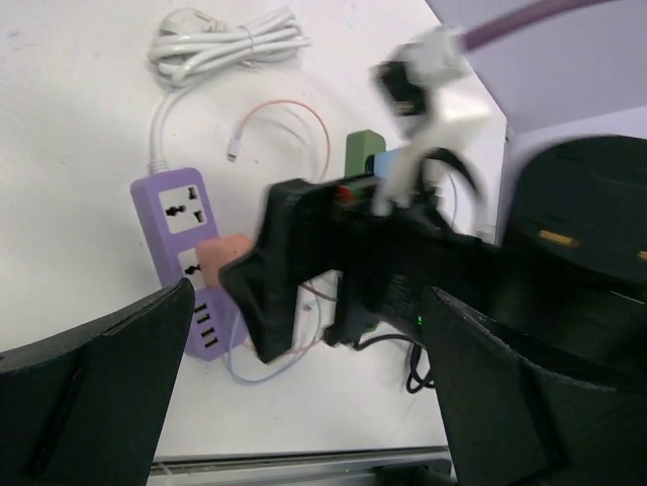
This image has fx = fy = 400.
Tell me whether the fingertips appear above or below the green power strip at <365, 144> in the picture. below
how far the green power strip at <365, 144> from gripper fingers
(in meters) 0.369
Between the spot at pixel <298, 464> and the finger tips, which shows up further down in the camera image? the spot at pixel <298, 464>
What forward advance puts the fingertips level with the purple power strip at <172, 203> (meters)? 0.141
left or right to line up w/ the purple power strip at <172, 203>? left
